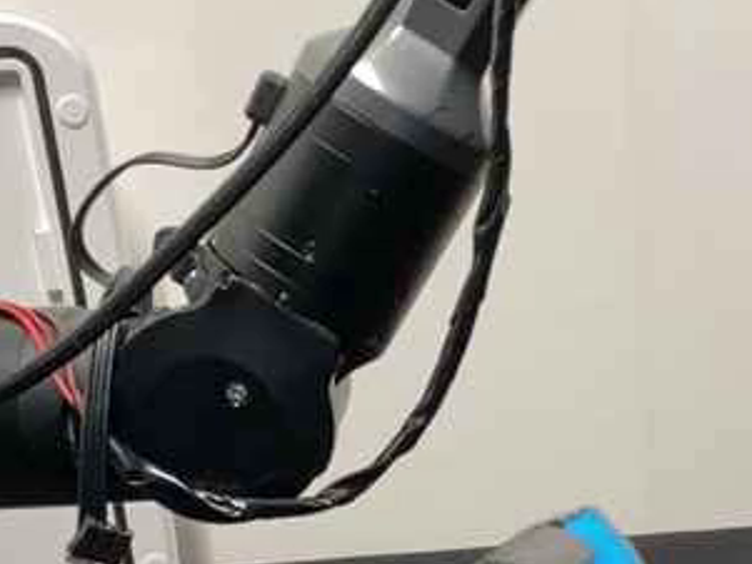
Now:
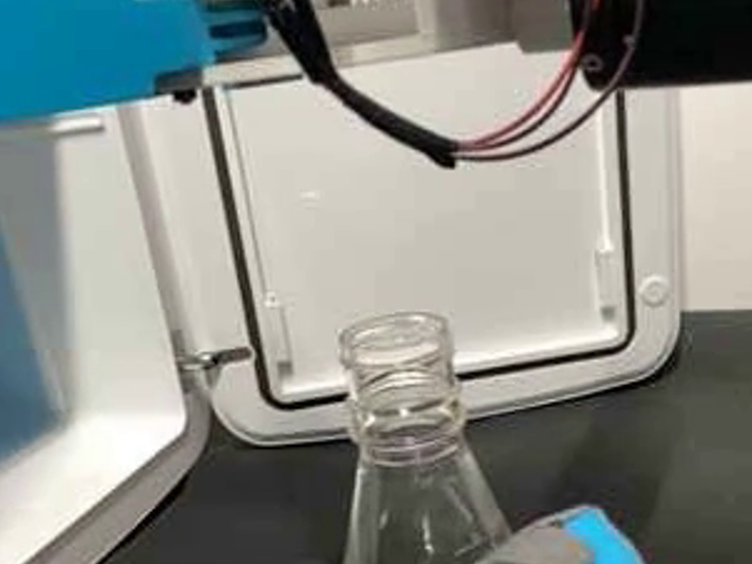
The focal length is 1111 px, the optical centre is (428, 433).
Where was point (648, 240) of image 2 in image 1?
[143, 522]
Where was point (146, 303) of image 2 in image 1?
out of view
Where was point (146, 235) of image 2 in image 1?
out of view
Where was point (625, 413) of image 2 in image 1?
out of view
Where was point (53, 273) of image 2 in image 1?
out of view
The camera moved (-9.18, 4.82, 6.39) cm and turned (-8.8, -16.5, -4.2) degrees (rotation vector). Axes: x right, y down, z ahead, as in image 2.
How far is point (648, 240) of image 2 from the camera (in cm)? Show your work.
Match in image 1: (143, 522)
Lens distortion: small
With the camera's turn undone = (143, 522) rotated by (8.8, 16.5, 4.2) degrees = (470, 341)
Disparity in x = 470 - 648 = -178 px
Pixels from centre = 470 - 428 = 42 px
Depth = (focal length * move right - pixels from centre * move ahead) / disparity = (1111 * (-9.18) - 42 * 6.39) / (-178) = (-10198.98 - 268.38) / (-178) = -10467.36 / (-178) = 58.8 cm
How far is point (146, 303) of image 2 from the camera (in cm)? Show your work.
Match in image 1: out of view, so can't triangulate
Depth by eye ≈ 56.1 cm
